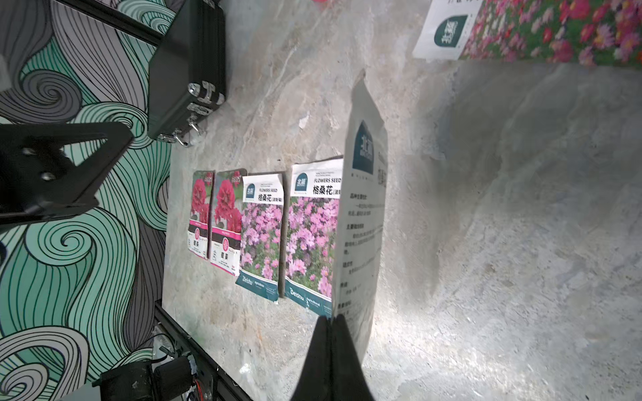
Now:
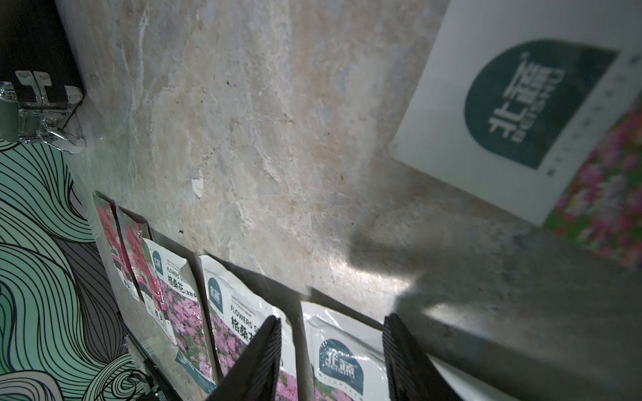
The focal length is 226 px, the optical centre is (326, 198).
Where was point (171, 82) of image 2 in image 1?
[302, 72]
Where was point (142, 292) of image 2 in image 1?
[212, 242]
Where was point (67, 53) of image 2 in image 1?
[224, 80]
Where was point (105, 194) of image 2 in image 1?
[207, 169]
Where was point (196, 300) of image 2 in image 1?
[280, 202]
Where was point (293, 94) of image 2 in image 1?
[372, 56]
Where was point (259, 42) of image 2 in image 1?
[358, 42]
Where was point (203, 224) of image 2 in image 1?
[300, 144]
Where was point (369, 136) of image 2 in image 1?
[403, 60]
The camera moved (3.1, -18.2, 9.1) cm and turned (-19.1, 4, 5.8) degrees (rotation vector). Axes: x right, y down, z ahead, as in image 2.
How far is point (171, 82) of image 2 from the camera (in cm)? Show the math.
Same point in image 1: (302, 72)
Lens distortion: small, but non-square pixels can throw off triangulation
Estimated depth ~ 15.5 cm
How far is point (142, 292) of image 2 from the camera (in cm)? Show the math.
Same point in image 1: (212, 242)
Lens distortion: small
With the camera's turn undone = (212, 242) rotated by (19.1, -4, -5.8) degrees = (195, 179)
Shift in y = 179 - 292 = -113 px
Pixels from centre = 179 - 198 = -19 px
Depth = (focal length * move down - pixels from centre * move ahead) / shift = (226 * (-18.2) - (-19) * 9.1) / (-113) = (-4113.2 - (-172.9)) / (-113) = -3940.3 / (-113) = 34.9 cm
